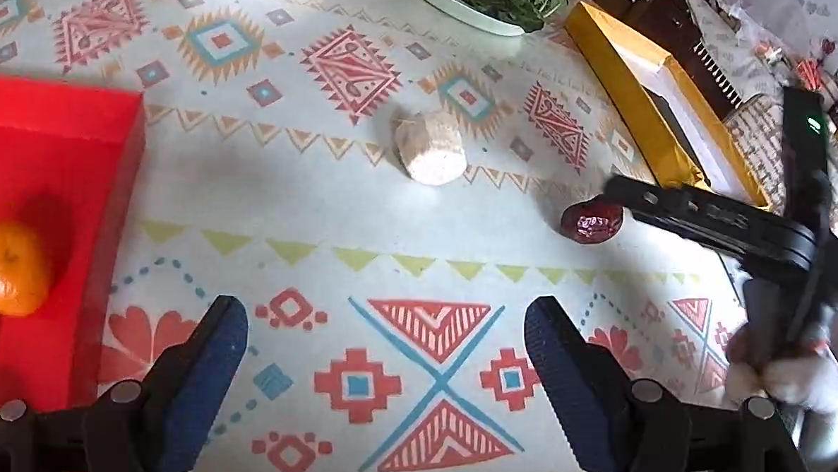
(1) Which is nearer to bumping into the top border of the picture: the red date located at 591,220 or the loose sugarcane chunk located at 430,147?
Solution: the loose sugarcane chunk
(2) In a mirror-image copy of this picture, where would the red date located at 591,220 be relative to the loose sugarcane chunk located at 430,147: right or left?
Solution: left
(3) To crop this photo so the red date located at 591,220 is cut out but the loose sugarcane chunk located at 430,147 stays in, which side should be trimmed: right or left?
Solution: right
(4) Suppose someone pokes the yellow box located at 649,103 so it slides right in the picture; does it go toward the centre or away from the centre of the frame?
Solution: away from the centre
